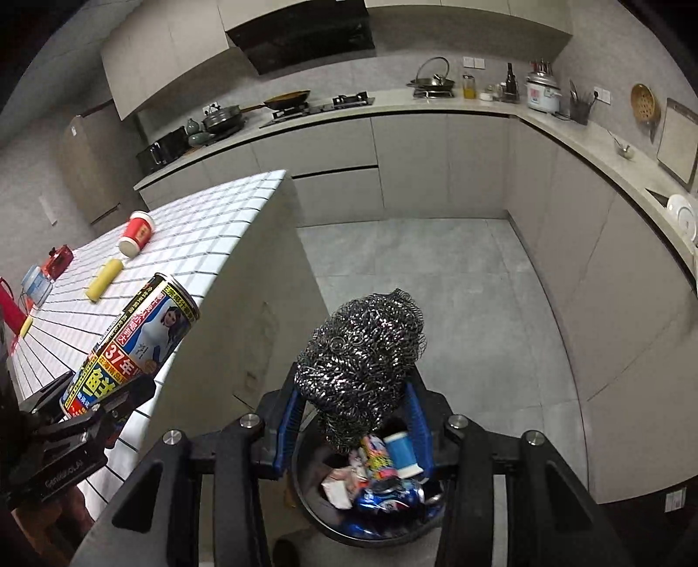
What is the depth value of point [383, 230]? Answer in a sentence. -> The depth is 1.74 meters.
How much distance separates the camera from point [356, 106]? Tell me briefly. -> Roughly 1.27 meters.
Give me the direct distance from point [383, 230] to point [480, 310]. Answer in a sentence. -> I'd say 0.85 meters.
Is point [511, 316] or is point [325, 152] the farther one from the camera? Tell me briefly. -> Point [325, 152], I'd say.
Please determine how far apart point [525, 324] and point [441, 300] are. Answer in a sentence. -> I get 0.46 meters.
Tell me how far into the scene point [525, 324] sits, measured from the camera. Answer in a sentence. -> The depth is 1.10 meters.
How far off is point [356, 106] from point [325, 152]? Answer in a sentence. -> My estimate is 0.35 meters.
